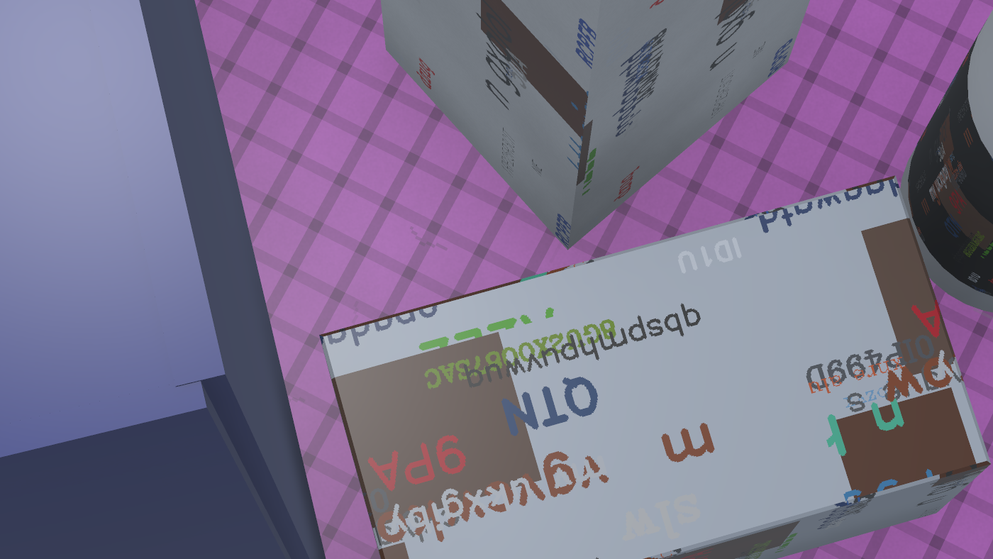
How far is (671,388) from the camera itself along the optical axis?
582 mm

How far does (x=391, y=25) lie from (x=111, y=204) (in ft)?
1.00

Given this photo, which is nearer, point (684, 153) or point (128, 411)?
point (128, 411)

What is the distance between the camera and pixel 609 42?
0.52 m

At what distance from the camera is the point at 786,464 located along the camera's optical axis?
57.8 cm

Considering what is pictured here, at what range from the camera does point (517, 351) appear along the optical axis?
22.98 inches

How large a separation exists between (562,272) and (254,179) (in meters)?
0.11

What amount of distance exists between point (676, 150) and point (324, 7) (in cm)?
9.5

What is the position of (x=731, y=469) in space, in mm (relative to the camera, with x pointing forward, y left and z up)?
(578, -50, -40)

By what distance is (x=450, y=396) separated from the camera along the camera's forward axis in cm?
58.1

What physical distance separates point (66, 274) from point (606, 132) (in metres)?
0.25

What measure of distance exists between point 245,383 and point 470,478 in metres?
0.18

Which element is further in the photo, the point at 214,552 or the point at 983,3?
the point at 983,3

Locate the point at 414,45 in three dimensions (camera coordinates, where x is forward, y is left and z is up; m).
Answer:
(0.642, 0.019, 0.055)

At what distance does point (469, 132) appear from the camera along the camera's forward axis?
0.66 m

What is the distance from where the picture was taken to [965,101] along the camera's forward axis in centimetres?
57.5

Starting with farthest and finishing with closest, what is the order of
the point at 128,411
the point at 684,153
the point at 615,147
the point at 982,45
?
the point at 684,153
the point at 615,147
the point at 982,45
the point at 128,411

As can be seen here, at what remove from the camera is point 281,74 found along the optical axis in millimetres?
674

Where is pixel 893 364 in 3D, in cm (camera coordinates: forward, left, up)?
(58.4, -8.5, -1.8)

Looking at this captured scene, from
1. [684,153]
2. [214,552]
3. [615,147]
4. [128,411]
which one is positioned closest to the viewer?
[128,411]

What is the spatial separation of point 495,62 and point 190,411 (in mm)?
254

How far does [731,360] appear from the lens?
22.97 inches
